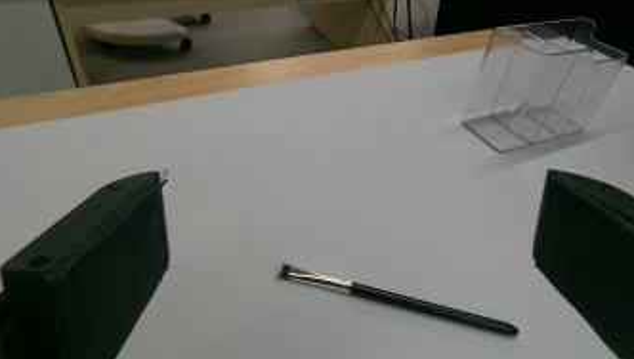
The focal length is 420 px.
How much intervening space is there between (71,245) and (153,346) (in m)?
0.19

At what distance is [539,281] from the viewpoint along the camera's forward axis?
0.934 ft

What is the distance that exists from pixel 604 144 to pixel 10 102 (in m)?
0.62

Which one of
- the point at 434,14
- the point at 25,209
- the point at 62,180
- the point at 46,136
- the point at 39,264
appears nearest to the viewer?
the point at 39,264

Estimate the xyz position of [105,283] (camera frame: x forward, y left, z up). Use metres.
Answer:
(0.070, 0.036, -0.018)

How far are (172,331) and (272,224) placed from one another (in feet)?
0.33

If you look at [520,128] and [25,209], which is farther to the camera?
[520,128]

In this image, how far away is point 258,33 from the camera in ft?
6.74

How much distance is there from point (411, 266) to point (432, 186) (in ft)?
0.30

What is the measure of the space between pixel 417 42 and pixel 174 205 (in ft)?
1.57

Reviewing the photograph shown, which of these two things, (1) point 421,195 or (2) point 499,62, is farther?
(2) point 499,62

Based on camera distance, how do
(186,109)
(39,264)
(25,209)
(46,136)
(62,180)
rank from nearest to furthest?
(39,264)
(25,209)
(62,180)
(46,136)
(186,109)

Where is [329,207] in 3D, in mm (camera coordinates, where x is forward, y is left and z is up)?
(322, -9, -21)

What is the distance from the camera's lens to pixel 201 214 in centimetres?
30.5

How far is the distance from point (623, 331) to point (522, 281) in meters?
0.23

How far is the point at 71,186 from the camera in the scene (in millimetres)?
314

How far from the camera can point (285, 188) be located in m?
0.33

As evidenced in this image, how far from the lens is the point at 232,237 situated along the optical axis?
291 mm

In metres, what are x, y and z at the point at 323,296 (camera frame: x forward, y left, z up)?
(0.261, -0.004, -0.073)

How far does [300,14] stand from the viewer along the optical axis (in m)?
2.30

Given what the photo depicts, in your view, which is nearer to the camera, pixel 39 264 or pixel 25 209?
pixel 39 264

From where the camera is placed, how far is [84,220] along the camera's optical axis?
0.07 metres

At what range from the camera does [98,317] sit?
0.221 ft
